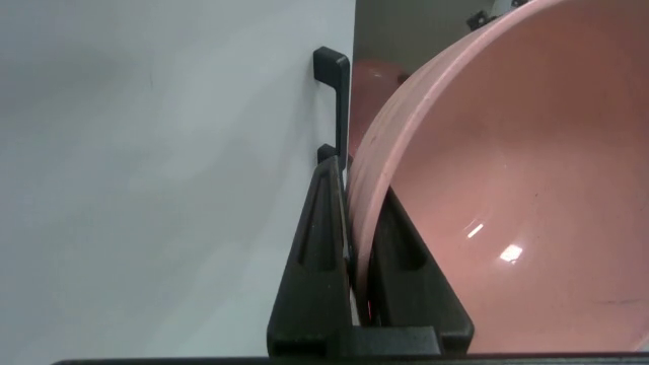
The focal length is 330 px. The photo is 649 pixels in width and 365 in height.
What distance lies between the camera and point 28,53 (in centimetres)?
9.7

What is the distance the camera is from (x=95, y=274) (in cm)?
15.4

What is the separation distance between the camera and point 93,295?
15.9 centimetres

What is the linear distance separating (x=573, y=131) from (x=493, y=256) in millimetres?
66

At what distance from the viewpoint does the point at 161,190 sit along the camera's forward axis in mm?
160

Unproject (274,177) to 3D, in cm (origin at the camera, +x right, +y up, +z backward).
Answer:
(-3.3, 0.6, -23.0)

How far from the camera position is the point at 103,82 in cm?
11.7

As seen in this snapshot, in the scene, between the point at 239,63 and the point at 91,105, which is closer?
the point at 91,105

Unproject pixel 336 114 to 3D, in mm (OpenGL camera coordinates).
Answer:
(10, 50, -233)

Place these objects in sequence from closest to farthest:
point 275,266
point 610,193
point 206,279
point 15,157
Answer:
1. point 15,157
2. point 610,193
3. point 206,279
4. point 275,266

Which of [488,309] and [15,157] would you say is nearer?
[15,157]

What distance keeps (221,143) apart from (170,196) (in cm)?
3.7

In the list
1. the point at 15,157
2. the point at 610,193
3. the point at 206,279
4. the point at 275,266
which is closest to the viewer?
the point at 15,157

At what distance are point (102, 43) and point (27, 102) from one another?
29 millimetres

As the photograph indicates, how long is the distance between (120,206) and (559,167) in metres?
0.198

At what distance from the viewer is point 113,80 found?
11.9cm

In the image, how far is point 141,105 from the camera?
132 mm

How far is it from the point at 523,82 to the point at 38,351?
237 millimetres

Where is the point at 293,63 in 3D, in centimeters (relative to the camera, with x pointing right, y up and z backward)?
(-1.6, 7.0, -19.1)

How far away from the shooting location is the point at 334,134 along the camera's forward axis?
0.267 meters

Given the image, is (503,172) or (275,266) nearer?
(503,172)

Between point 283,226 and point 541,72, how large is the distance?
0.205m

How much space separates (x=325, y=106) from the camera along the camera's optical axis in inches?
9.38
